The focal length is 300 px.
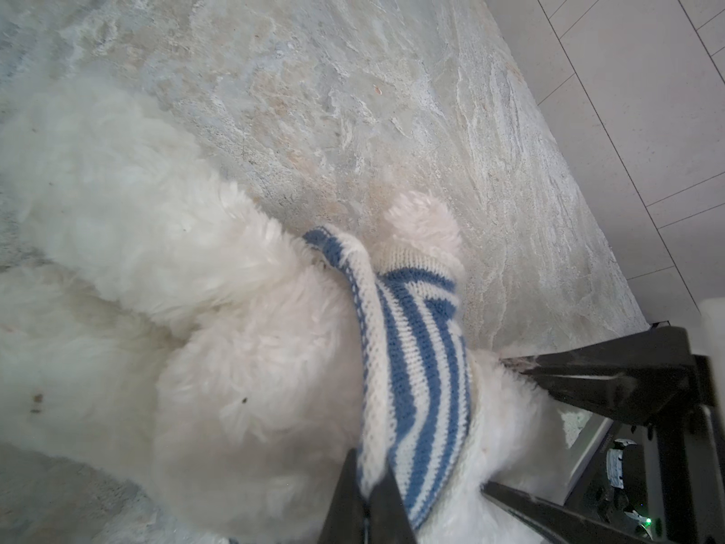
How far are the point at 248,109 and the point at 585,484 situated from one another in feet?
1.46

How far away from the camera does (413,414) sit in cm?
9.6

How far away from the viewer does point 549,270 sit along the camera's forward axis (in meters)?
0.39

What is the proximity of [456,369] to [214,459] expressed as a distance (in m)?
0.09

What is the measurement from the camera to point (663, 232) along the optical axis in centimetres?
48.5

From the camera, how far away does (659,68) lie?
0.45 meters

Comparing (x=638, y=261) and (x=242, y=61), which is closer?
(x=242, y=61)

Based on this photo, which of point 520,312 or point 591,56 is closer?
point 520,312

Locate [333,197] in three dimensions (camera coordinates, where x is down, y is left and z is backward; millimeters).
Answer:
(-58, 25, -262)

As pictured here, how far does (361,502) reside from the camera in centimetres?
6.8

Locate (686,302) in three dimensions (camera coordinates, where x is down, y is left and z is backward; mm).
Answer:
(47, -523, -483)

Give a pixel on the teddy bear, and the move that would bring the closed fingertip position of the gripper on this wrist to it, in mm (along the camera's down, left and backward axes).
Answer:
[228,376], offset (-24, 44, -7)

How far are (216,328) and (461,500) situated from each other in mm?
117

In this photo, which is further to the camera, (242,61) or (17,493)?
(242,61)

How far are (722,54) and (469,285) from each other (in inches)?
18.11

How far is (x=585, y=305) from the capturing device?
1.321 feet

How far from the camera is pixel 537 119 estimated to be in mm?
504

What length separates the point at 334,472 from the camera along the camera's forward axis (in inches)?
3.77
